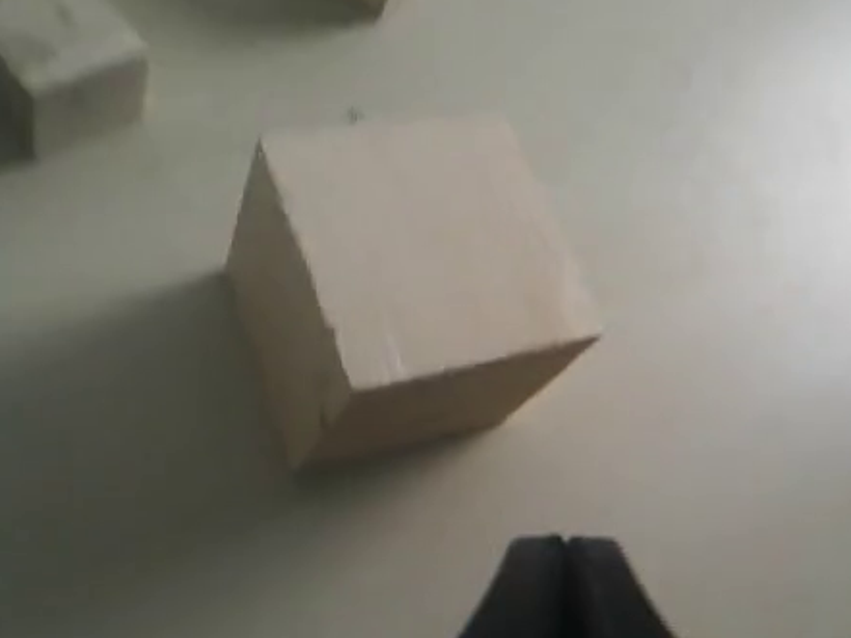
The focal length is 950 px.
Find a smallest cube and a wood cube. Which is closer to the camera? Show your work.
Smallest cube: at (51, 60), depth ≈ 28.9 cm
Wood cube: at (415, 301), depth ≈ 25.1 cm
Comparison: 25.1 < 28.9
Closer to the camera: wood cube
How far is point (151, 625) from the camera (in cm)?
26.9
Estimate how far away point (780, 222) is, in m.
0.45
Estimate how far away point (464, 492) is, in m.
0.33
